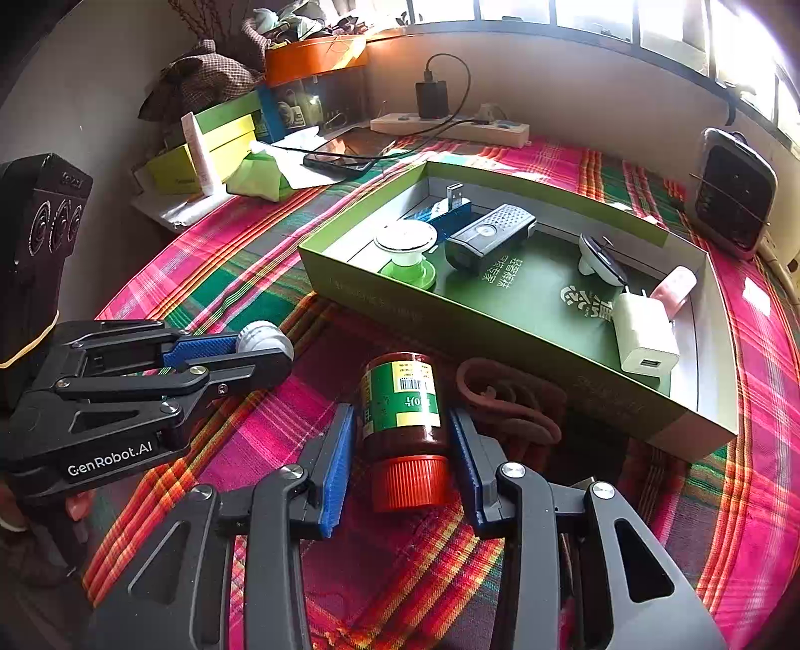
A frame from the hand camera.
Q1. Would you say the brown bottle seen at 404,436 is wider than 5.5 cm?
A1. no

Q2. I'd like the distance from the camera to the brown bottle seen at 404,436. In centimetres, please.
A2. ~9.5 cm

